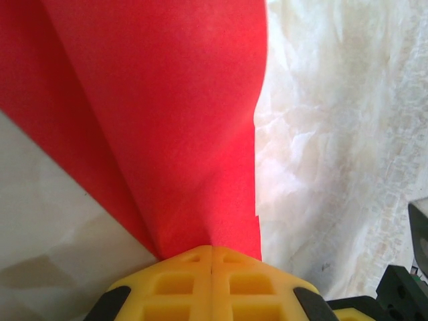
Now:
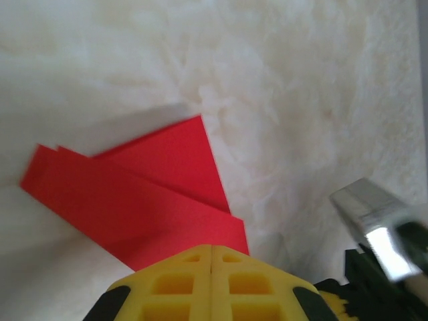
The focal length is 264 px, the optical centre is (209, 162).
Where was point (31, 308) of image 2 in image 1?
out of view
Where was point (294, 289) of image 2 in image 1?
on the gripper
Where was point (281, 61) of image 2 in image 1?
out of view
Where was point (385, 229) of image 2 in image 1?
out of view
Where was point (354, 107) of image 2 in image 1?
[407, 67]
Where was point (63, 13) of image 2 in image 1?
out of view
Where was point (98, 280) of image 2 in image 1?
[51, 172]
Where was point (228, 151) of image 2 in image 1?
[283, 46]
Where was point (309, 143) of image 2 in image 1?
[362, 86]
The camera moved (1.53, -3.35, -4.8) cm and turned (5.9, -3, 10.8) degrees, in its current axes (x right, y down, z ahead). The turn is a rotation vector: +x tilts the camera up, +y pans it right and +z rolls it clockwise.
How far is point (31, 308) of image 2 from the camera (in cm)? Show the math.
Same point in image 1: out of view, so can't triangulate
Depth by eye ≈ 9.0 cm
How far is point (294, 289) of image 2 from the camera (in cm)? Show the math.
Same point in image 1: it moves with the camera, so can't triangulate
Depth by eye ≈ 6.3 cm
